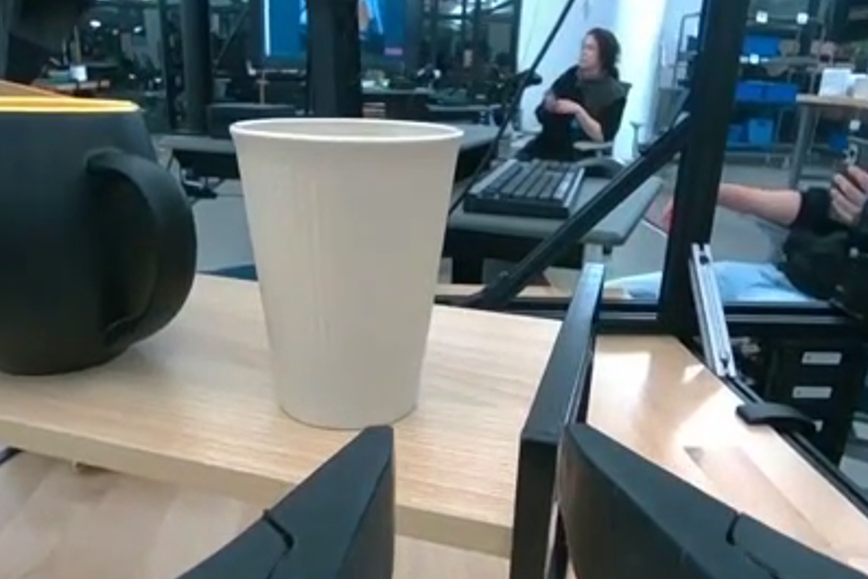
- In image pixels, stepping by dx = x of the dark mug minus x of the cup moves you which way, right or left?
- left
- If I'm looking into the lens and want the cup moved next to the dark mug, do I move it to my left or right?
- right
